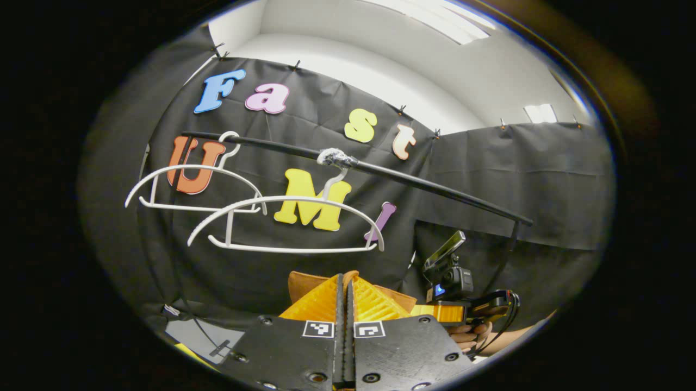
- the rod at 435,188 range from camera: 23.4 cm
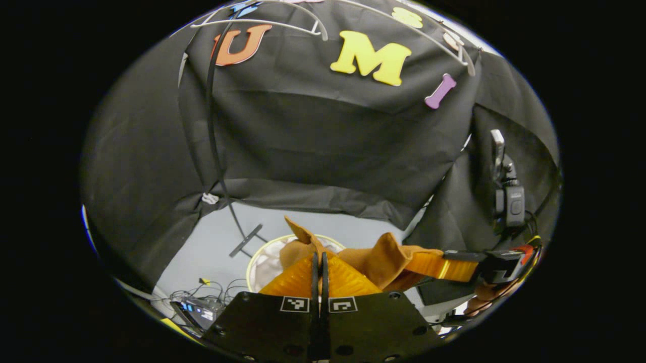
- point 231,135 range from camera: 71.6 cm
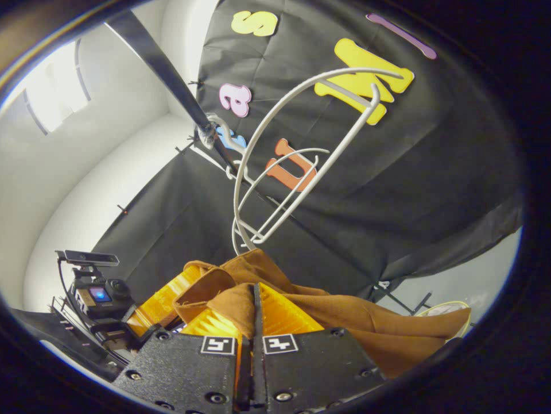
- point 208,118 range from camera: 21.4 cm
